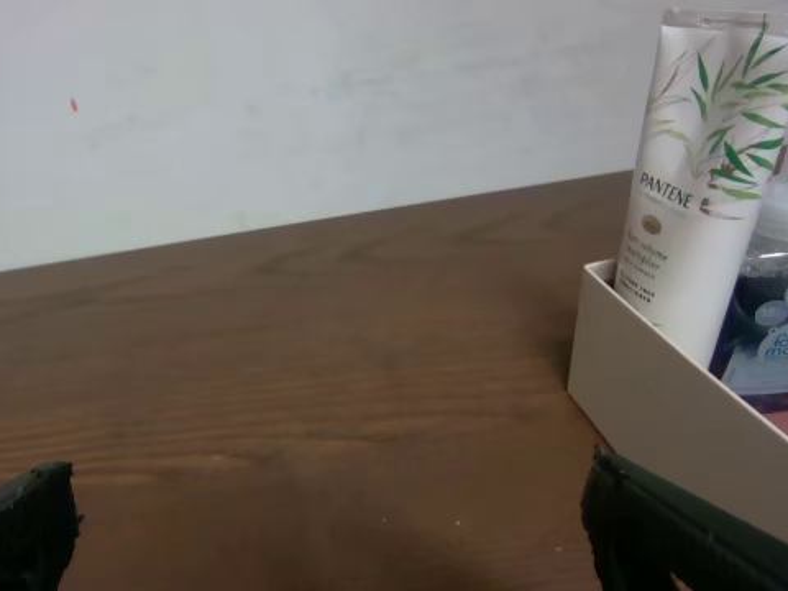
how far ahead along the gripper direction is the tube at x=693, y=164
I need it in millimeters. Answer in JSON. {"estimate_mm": 150}
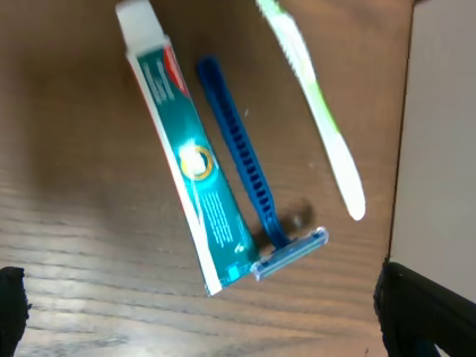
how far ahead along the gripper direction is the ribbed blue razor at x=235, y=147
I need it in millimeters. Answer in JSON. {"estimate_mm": 97}
